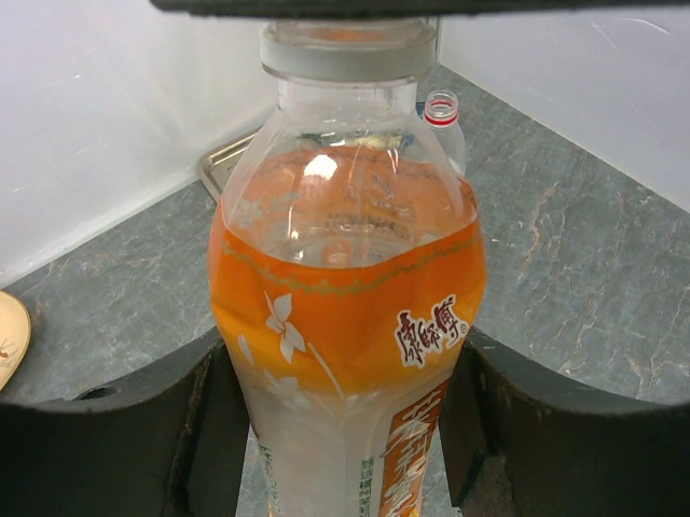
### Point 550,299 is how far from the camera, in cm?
About 51.2 cm.

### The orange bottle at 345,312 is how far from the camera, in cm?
About 7.8 cm.

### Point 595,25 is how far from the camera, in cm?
About 57.7 cm.

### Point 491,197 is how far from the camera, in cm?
About 60.5 cm.

